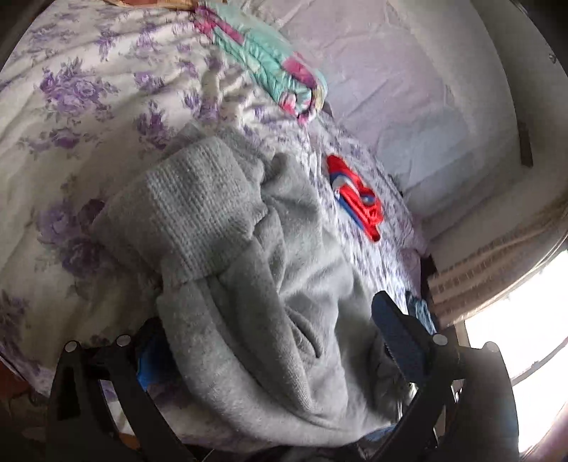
<question>Tell which is farther away: the pants @ x=270, y=284 or pixel x=409, y=267.</question>
<answer>pixel x=409, y=267</answer>
<question>depth of pixel x=151, y=186</question>
<answer>about 68 millimetres</answer>
<question>Which one's nearer, pixel x=152, y=107 or pixel x=399, y=91?</question>
<answer>pixel x=152, y=107</answer>
<question>Can you tell me whether pixel x=228, y=75 or pixel x=255, y=264 is closer to the camera?</question>
<answer>pixel x=255, y=264</answer>
<question>Pixel x=414, y=246 is how far from the camera?</question>
<answer>about 973 millimetres</answer>
<question>Taking depth into account, what's the distance between the pants @ x=270, y=284 and pixel x=255, y=264?</question>
<answer>about 10 millimetres</answer>
